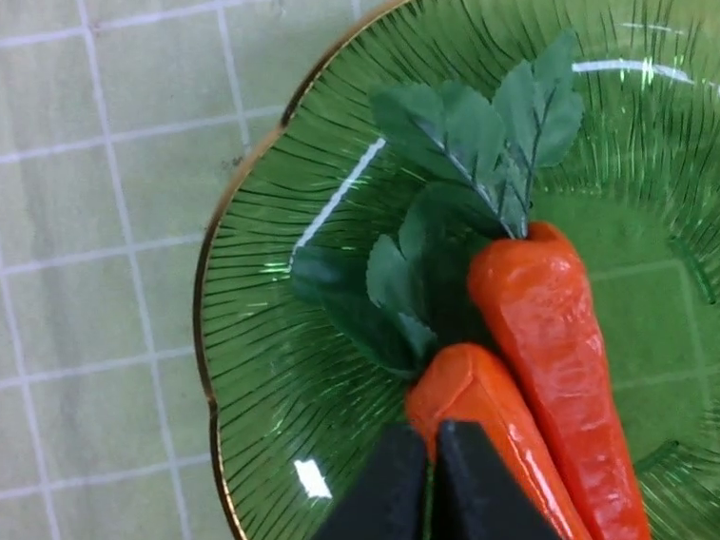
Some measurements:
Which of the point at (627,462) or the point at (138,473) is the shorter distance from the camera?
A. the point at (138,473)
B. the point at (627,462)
B. the point at (627,462)

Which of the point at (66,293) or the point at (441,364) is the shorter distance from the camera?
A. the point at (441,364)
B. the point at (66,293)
A. the point at (441,364)

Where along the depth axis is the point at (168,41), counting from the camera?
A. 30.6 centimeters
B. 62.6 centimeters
A. 30.6 centimeters

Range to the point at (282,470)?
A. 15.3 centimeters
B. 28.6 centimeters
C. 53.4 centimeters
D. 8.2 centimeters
B. 28.6 centimeters

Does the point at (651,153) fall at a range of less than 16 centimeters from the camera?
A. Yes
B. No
B. No

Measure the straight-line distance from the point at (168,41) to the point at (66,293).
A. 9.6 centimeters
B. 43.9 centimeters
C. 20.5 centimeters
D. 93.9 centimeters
A. 9.6 centimeters

